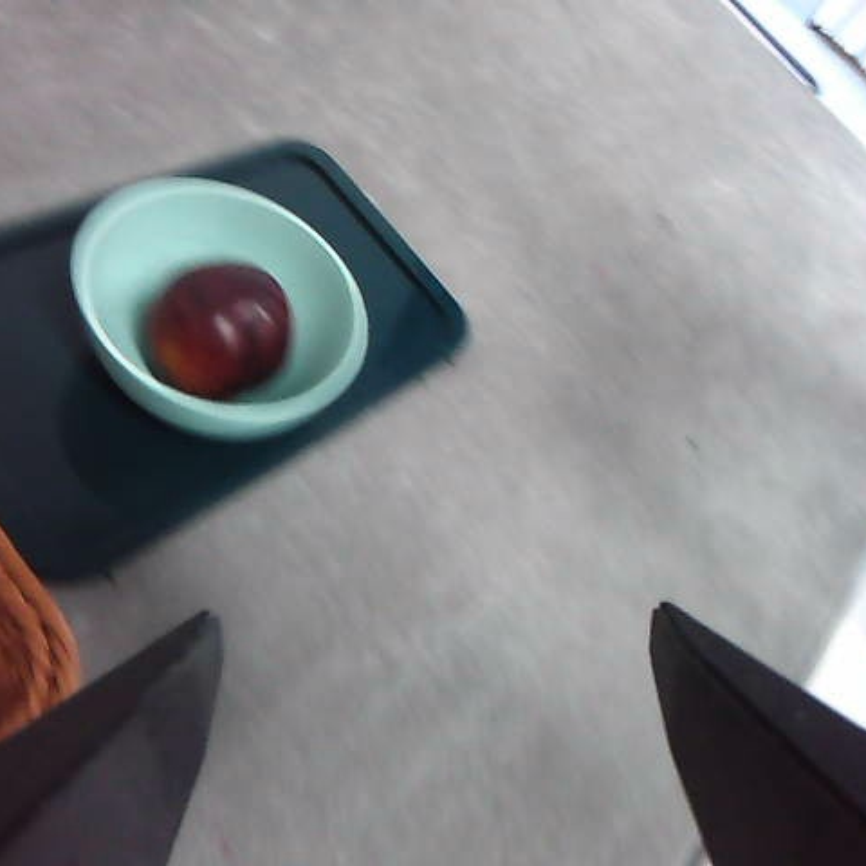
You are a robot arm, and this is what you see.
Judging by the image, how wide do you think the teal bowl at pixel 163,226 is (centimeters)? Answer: roughly 12.7cm
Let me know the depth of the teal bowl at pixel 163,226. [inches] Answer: roughly 15.0in
